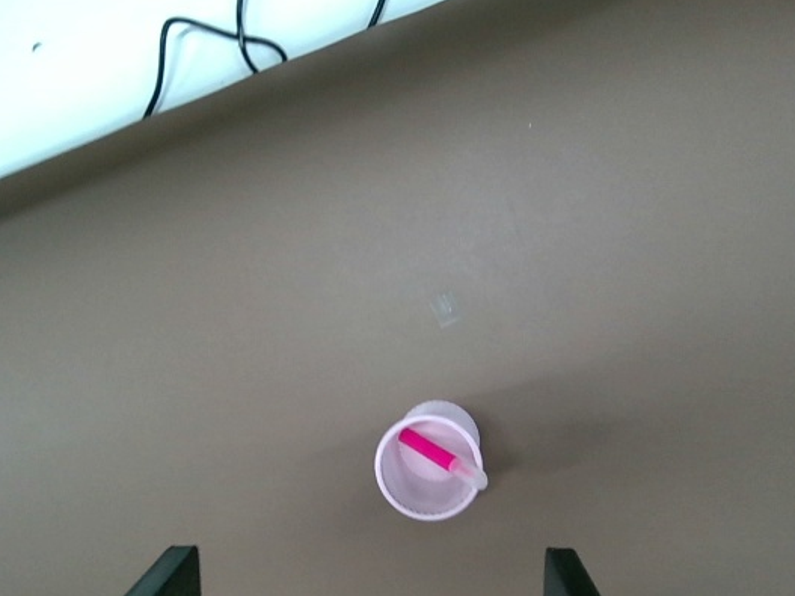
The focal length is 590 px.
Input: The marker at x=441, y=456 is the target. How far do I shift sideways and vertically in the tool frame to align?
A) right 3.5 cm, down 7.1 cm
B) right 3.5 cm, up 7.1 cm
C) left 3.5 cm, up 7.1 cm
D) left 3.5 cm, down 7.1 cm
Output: A) right 3.5 cm, down 7.1 cm
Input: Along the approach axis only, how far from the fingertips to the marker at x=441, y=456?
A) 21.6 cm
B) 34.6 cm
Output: B) 34.6 cm
